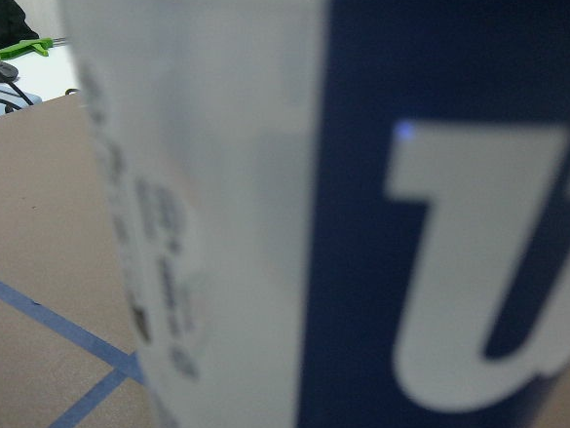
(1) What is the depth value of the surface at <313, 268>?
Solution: 4.3 in, roughly.
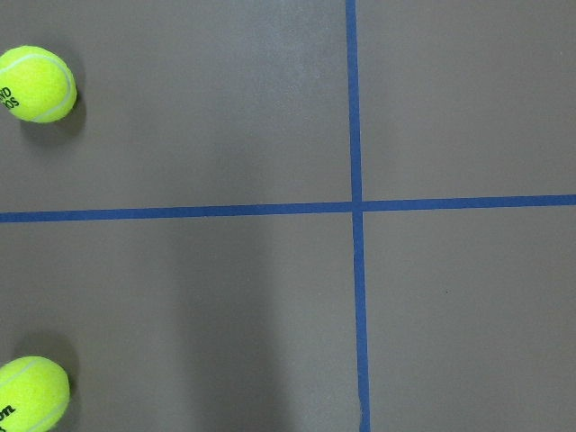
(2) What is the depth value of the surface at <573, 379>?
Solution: 15.3 in, roughly.
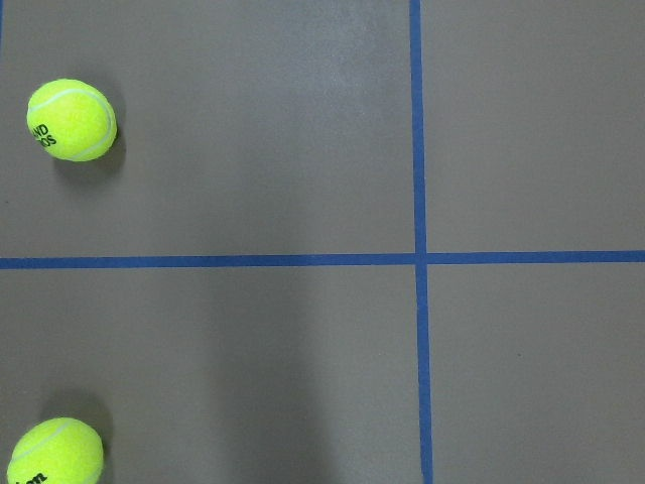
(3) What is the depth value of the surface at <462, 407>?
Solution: 15.8 in, roughly.
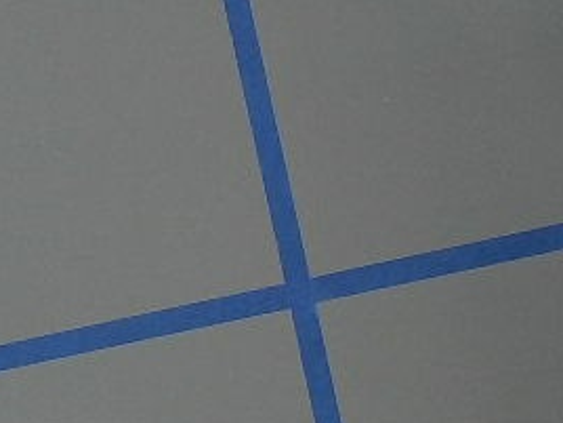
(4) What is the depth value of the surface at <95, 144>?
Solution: 15.3 in, roughly.
